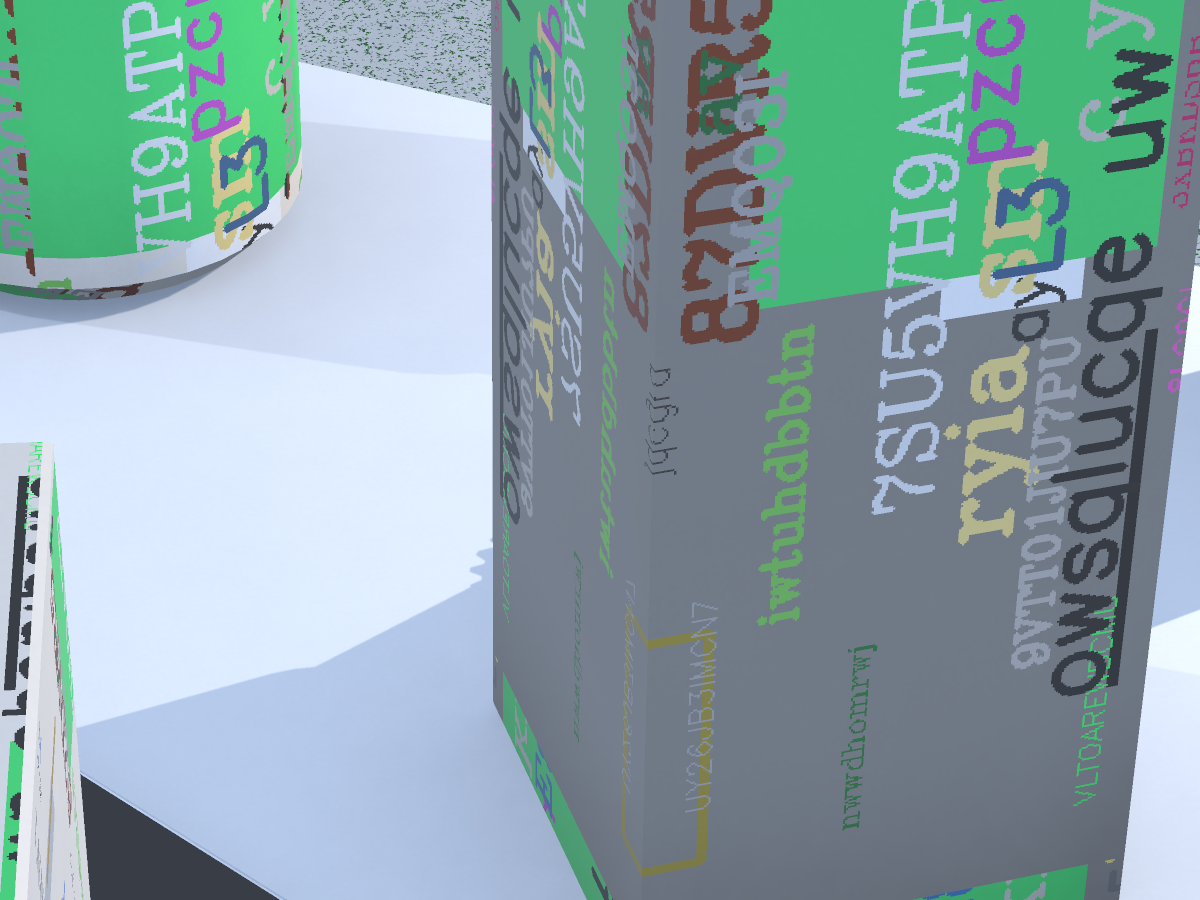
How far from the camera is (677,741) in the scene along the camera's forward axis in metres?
0.492

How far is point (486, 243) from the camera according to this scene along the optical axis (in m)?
0.685

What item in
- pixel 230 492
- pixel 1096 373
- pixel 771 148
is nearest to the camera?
pixel 771 148

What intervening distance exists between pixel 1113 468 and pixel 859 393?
4.0 centimetres

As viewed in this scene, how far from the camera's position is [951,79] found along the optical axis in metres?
0.448

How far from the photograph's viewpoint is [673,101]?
43.8 cm

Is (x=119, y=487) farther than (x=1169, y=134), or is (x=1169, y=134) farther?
(x=119, y=487)

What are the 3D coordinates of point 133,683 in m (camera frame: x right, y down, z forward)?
(-0.071, 0.036, 0.576)

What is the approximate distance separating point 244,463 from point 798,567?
0.167 m

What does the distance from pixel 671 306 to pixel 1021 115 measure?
0.157ft

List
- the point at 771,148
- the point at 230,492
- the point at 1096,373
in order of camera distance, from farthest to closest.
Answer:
1. the point at 230,492
2. the point at 1096,373
3. the point at 771,148

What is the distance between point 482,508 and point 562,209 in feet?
0.444

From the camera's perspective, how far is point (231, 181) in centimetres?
66.1

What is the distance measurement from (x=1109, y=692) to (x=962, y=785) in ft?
0.077

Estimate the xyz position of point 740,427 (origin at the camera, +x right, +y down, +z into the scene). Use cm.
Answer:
(1.7, -0.3, 46.7)

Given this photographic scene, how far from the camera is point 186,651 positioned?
0.583 meters

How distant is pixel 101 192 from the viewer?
0.648 m

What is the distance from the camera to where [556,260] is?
0.494 m

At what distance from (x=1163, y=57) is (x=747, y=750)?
0.107 metres

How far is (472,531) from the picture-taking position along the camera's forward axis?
610 millimetres

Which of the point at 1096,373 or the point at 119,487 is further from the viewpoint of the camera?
the point at 119,487

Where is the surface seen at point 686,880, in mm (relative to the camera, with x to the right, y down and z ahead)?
(12, 58, 506)

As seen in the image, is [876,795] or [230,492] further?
[230,492]
